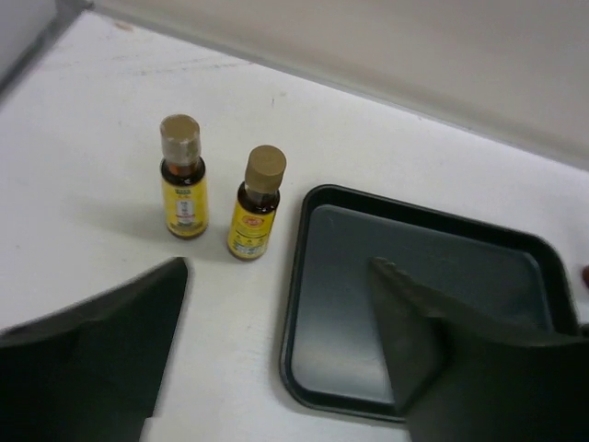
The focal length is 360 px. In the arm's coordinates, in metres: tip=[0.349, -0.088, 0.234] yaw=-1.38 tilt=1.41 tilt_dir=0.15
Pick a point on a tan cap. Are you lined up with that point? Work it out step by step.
Tan cap: pixel (267, 163)
Spot straight below the gripper: (225, 358)
Offset right in the image ~ 0.006 m
Offset up in the image ~ 0.110 m
Image right, in the arm's axes = (cos(yaw), sin(yaw)) = (cos(-1.38), sin(-1.38)) = (0.190, -0.982)
Image up, in the arm's axes = (-sin(yaw), cos(yaw)) = (0.982, 0.190)
Move = offset right * image right + offset up * image up = 0.006 * (0.190, -0.982) + 0.110 * (0.982, 0.190) = (0.109, 0.015) m
New position = tip + move = (0.349, -0.088) + (0.109, 0.015) = (0.458, -0.073) m
Length of the move = sqrt(0.109**2 + 0.015**2) = 0.110 m
Lined up (within 0.02 m)? 0.110 >= 0.02, so no
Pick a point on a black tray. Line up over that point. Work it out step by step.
Black tray: pixel (502, 271)
Spot straight below the gripper: (225, 358)
Offset right in the image ~ 0.336 m
Offset up in the image ~ 0.113 m
Image right, in the arm's axes = (cos(yaw), sin(yaw)) = (cos(-1.38), sin(-1.38)) = (0.190, -0.982)
Image up, in the arm's axes = (-sin(yaw), cos(yaw)) = (0.982, 0.190)
Move = offset right * image right + offset up * image up = 0.336 * (0.190, -0.982) + 0.113 * (0.982, 0.190) = (0.175, -0.308) m
New position = tip + move = (0.349, -0.088) + (0.175, -0.308) = (0.524, -0.396) m
Length of the move = sqrt(0.175**2 + (-0.308)**2) = 0.354 m
Lined up to begin with (within 0.02 m)? 0.354 >= 0.02, so no
